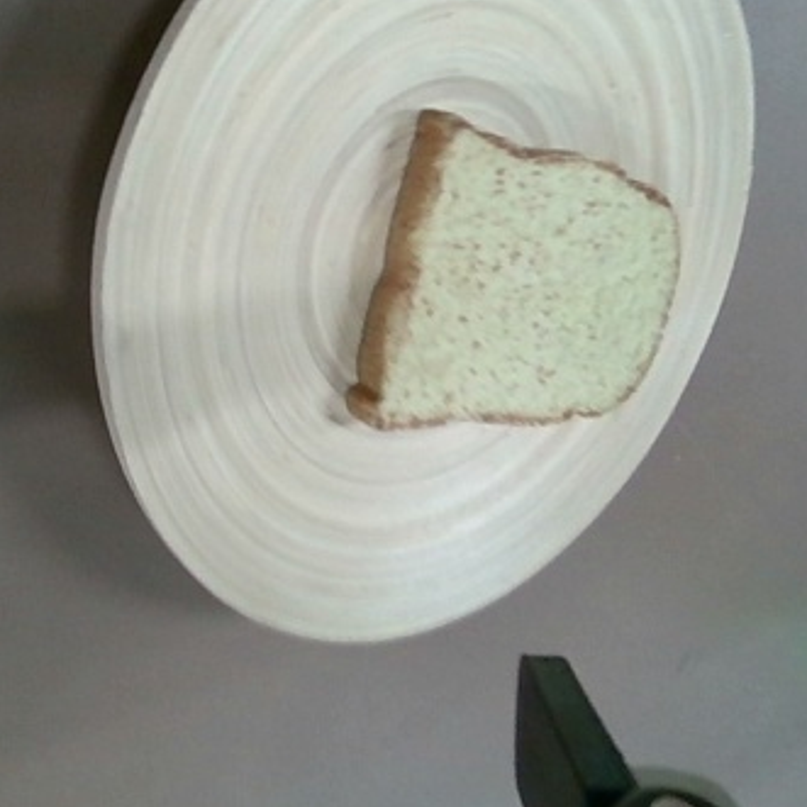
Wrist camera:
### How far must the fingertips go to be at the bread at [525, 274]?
About 248 millimeters.

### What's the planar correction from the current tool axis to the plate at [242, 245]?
8 millimeters to the left, 85 millimeters up.

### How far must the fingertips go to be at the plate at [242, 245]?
About 178 millimeters.

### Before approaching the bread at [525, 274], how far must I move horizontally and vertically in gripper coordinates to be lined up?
99 millimeters to the right, 75 millimeters up.

